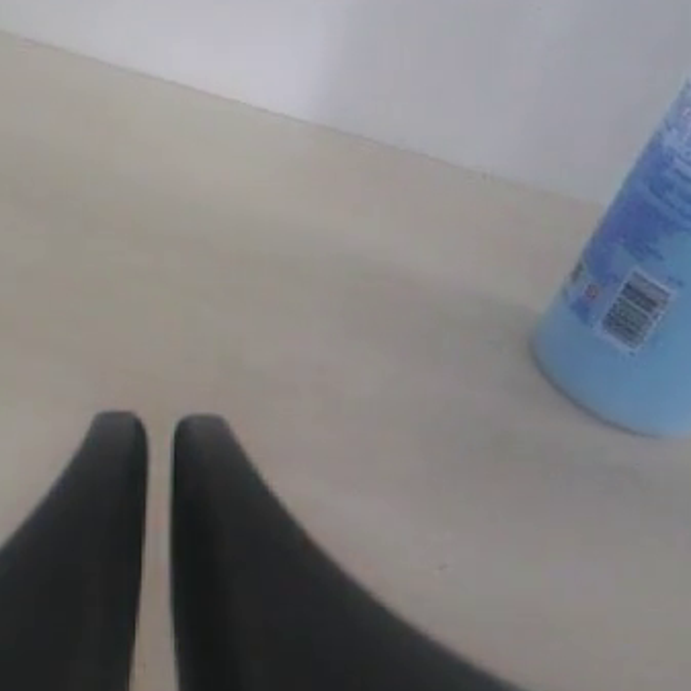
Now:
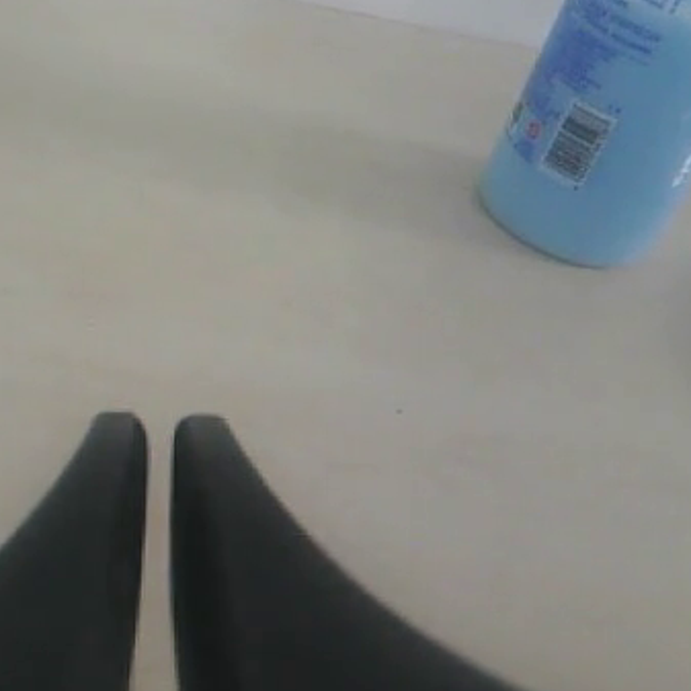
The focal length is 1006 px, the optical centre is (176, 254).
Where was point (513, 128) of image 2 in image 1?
[571, 287]
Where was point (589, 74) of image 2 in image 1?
[651, 245]
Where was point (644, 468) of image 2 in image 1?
[689, 653]
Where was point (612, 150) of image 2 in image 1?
[670, 321]
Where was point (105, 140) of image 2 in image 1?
[168, 258]
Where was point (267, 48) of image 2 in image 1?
[331, 182]
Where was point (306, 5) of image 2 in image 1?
[372, 143]
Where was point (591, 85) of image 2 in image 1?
[653, 255]
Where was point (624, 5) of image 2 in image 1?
[690, 182]
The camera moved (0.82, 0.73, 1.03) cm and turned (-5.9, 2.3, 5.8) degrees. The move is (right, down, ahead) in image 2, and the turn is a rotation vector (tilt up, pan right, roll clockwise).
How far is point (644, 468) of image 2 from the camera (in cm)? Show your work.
In image 1: (689, 653)
Lens distortion: too large to triangulate
Depth by eye ~ 38.4 cm
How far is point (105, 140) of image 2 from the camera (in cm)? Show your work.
In image 1: (168, 258)
Lens distortion: small
Corrected for the turn = (168, 258) rotated by (5.9, -2.3, -5.8) degrees = (123, 157)
Parallax in x = 123 - 105 = 18 px
Pixels from centre = 123 - 176 = -53 px
Depth = (focal length * move right - pixels from centre * move ahead) / parallax = (1006 * 0.82 - (-53) * 1.03) / 18 = (824.92 - (-54.59)) / 18 = 879.51 / 18 = 48.9 cm
